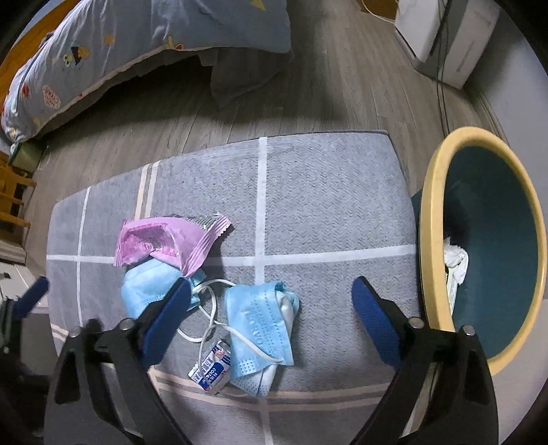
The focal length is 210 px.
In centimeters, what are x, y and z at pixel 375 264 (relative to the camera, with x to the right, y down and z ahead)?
(8.0, 3.1, 14.6)

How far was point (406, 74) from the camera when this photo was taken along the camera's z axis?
476 mm

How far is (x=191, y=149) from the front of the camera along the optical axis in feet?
1.574

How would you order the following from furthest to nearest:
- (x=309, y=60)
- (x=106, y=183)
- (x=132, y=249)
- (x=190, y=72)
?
(x=190, y=72) → (x=309, y=60) → (x=106, y=183) → (x=132, y=249)

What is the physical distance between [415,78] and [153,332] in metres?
0.880

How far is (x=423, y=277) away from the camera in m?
0.119

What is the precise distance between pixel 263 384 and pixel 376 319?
96 millimetres

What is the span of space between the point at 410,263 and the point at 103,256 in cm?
31.0

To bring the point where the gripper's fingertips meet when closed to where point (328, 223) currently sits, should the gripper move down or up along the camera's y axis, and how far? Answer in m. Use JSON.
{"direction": "up", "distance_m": 0.037}

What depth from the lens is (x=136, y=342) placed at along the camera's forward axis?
0.194 feet

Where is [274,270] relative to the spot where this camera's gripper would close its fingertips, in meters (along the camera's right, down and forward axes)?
(0.001, -0.001, 0.030)

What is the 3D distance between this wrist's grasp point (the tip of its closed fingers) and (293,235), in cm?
4.6

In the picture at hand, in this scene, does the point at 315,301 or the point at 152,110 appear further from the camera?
the point at 152,110

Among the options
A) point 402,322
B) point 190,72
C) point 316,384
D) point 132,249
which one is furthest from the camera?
point 190,72

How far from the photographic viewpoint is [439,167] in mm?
123

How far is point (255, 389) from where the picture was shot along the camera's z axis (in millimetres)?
117

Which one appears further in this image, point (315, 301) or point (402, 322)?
point (315, 301)

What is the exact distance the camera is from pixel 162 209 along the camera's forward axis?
0.609ft

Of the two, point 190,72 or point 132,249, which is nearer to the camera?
point 132,249

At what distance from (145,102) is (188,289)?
783 mm

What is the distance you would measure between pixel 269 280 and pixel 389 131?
0.485 m

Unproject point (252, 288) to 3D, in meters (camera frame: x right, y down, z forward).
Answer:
(-0.012, 0.042, 0.132)

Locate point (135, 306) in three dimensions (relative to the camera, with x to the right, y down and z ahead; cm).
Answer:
(-11.4, 6.9, 14.0)

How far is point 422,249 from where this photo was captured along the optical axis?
0.123 metres

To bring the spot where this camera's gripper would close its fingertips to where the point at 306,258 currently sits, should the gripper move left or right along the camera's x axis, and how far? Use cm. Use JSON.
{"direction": "right", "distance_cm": 2.5}

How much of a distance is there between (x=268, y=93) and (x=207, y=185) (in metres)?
0.450

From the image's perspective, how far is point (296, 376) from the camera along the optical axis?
136 mm
